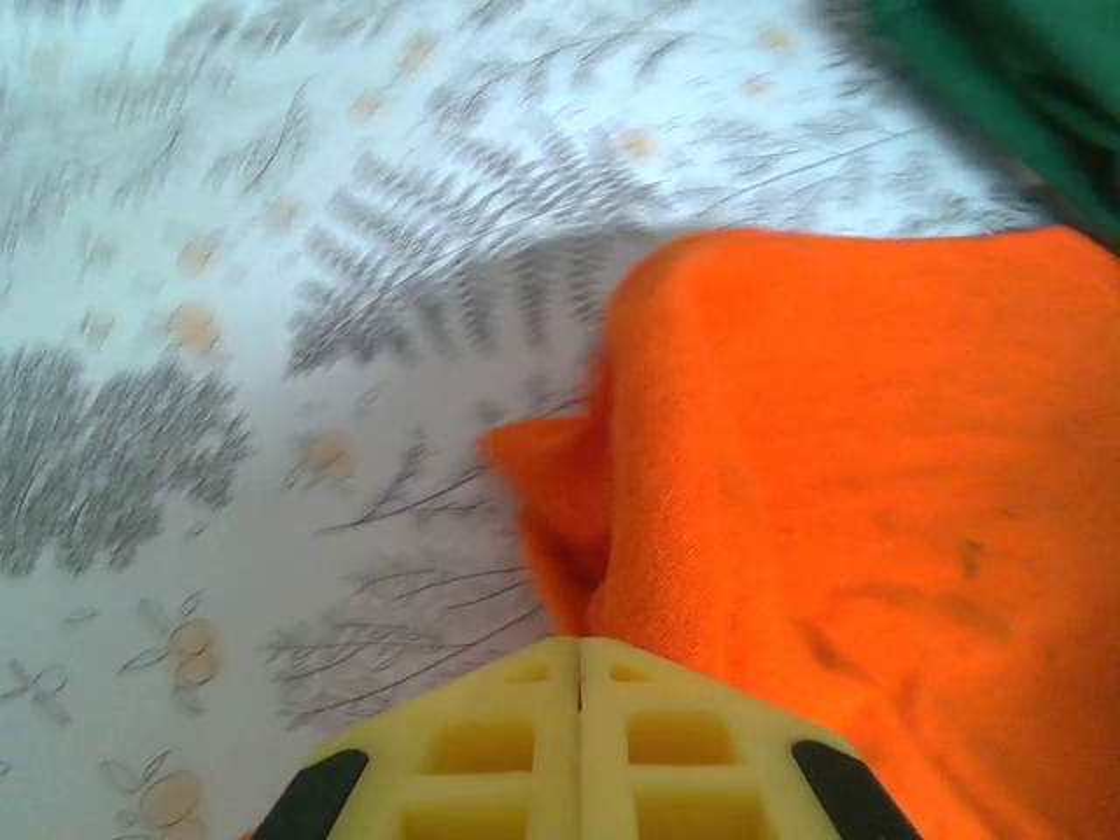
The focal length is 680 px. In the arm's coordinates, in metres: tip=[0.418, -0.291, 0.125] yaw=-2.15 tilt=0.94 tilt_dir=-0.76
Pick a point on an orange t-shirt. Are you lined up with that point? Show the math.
Orange t-shirt: at (840, 475)
Spot straight below the gripper: (488, 714)
Offset right in the image ≈ 0.120 m
Offset up in the image ≈ 0.078 m
Image right, in the arm's axes = (cos(yaw), sin(yaw)) = (cos(-2.15), sin(-2.15)) = (-0.547, -0.837)
Image up, in the arm's axes = (-sin(yaw), cos(yaw)) = (0.837, -0.547)
Move = offset right × image right + offset up × image up = 0.120 × (-0.547, -0.837) + 0.078 × (0.837, -0.547) = (0.000, -0.143) m
Goal = tip + move = (0.418, -0.291) + (0.000, -0.143) = (0.418, -0.434) m
Distance to move = √(0.000² + (-0.143)²) = 0.143 m
Lined up (within 0.02 m)? 0.143 ≥ 0.02, so no
